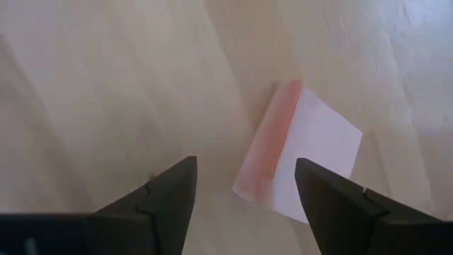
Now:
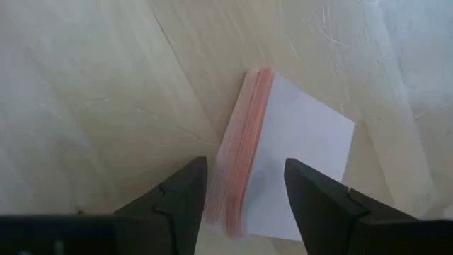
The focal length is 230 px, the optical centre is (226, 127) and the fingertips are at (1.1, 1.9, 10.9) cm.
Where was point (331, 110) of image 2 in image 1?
[345, 120]
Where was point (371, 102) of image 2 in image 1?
[379, 118]
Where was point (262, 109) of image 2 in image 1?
[290, 110]
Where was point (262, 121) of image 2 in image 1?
[290, 121]
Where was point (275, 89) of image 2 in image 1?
[302, 96]
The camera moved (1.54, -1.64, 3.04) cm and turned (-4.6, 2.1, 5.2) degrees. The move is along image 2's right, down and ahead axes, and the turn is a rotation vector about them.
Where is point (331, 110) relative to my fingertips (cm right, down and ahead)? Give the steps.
In image 1: (345, 120)
Lens distortion: small
Without the rotation = (345, 120) rotated by (4.6, -2.1, -5.2) degrees = (333, 91)
Parallax in y = 91 - 110 = -19 px
Pixels from centre = 91 - 127 = -36 px
Depth = (focal length · move down - pixels from centre · move ahead) / parallax = (230 · (-1.64) - (-36) · 3.04) / (-19) = (-377.2 - (-109.44)) / (-19) = -267.76 / (-19) = 14.1 cm
Right of the camera = (x - centre x) · depth / focal length = (331 - 226) · 14.1 / 230 = 6.4 cm
Down from the camera = (y - centre y) · depth / focal length = (110 - 127) · 14.1 / 230 = -1.0 cm
From the fingertips = (right, down, depth) - fingertips = (6.4, -1.0, 14.1) - (1.1, 1.9, 10.9) = (5.3, -2.9, 3.2) cm
Between the fingers? no
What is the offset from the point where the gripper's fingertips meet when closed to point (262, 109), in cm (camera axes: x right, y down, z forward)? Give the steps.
In image 1: (290, 110)
Lens distortion: small
Without the rotation = (290, 110) rotated by (4.6, -2.1, -5.2) degrees = (279, 86)
Parallax in y = 86 - 109 = -23 px
Pixels from centre = 86 - 127 = -41 px
Depth = (focal length · move down - pixels from centre · move ahead) / parallax = (230 · (-1.64) - (-41) · 3.04) / (-23) = (-377.2 - (-124.64)) / (-23) = -252.56 / (-23) = 11.0 cm
Right of the camera = (x - centre x) · depth / focal length = (262 - 226) · 11.0 / 230 = 1.7 cm
Down from the camera = (y - centre y) · depth / focal length = (109 - 127) · 11.0 / 230 = -0.9 cm
From the fingertips = (right, down, depth) - fingertips = (1.7, -0.9, 11.0) - (1.1, 1.9, 10.9) = (0.6, -2.8, 0.1) cm
Between the fingers? no
